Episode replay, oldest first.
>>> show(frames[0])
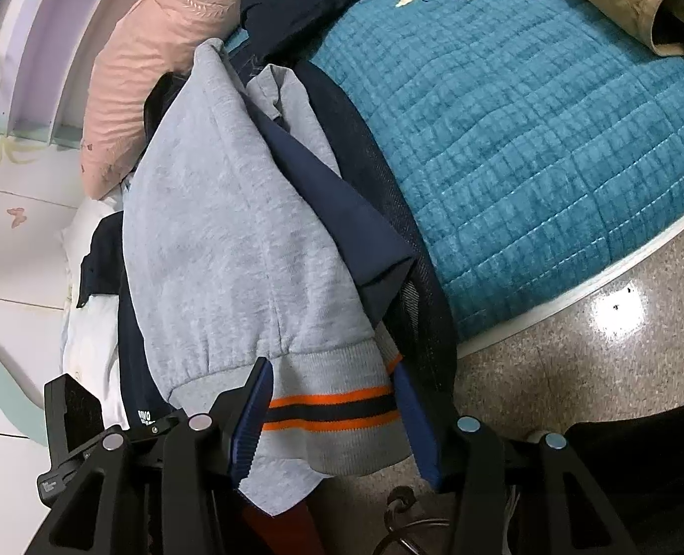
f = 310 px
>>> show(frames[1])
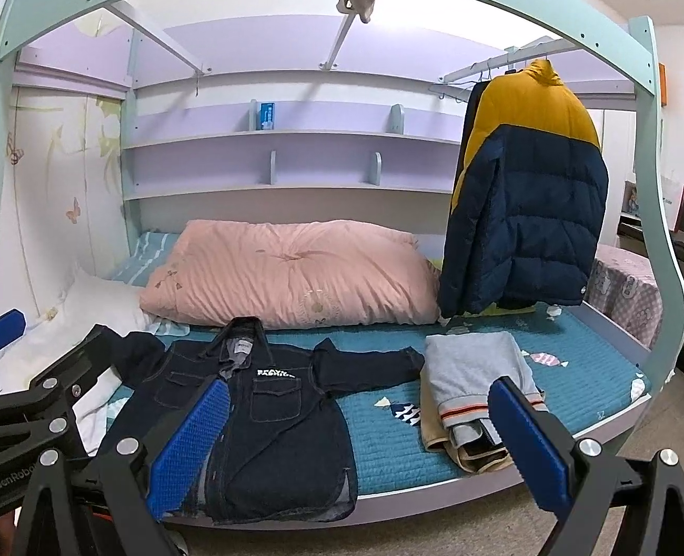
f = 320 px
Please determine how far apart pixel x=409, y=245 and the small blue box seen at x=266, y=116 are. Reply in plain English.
Taking depth into account, pixel x=409, y=245 and the small blue box seen at x=266, y=116 are 32.5in apart.
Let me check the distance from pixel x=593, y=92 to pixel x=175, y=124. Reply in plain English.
A straight line from pixel x=593, y=92 to pixel x=175, y=124 would be 70.7in long.
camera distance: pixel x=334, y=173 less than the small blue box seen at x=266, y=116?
nope
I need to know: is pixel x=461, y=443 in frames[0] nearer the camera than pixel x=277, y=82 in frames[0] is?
yep
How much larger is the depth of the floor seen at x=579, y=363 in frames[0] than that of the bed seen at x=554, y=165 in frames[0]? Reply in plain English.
Taking the bed seen at x=554, y=165 in frames[0] as the reference, the floor seen at x=579, y=363 in frames[0] is farther away by 11.0in.
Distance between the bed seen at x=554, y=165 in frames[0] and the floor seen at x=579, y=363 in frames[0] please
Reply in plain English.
As the crow flies, the bed seen at x=554, y=165 in frames[0] to the floor seen at x=579, y=363 in frames[0] is 17.9in.
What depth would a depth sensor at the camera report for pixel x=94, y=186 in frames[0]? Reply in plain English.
Relative to the camera, pixel x=94, y=186 in frames[0] sits at a depth of 21.0in.
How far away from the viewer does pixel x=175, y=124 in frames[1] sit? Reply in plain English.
The depth of pixel x=175, y=124 in frames[1] is 49.8in.
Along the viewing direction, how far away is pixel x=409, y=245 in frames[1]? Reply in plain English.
The distance between the lens and pixel x=409, y=245 in frames[1] is 47.7in.
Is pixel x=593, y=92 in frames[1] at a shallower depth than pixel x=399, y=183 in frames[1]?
yep
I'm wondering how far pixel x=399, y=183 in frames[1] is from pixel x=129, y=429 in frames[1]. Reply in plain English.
distance from pixel x=129, y=429 in frames[1] to pixel x=399, y=183 in frames[1] is roughly 56.7in
